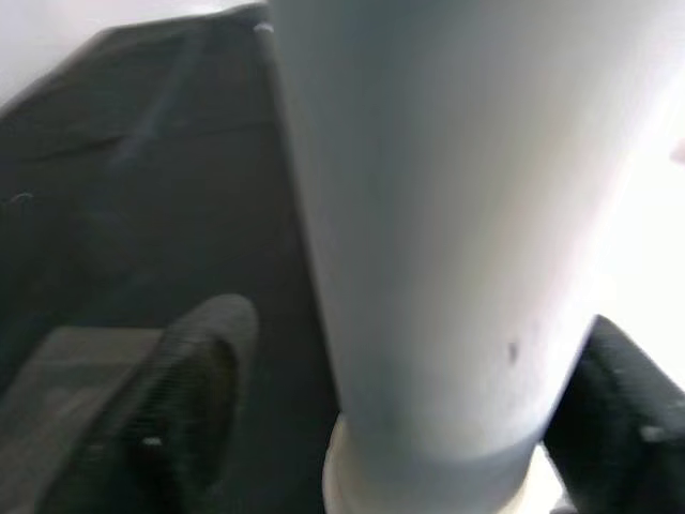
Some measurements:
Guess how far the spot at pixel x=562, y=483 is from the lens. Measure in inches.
approx. 2.8 in
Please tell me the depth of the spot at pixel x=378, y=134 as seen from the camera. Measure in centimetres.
approx. 5.4 cm
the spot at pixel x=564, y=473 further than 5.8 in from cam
no
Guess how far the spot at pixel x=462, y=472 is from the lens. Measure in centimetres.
approx. 6.8 cm
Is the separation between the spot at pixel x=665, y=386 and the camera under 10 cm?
yes
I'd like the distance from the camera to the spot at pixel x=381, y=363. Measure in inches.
approx. 2.4 in
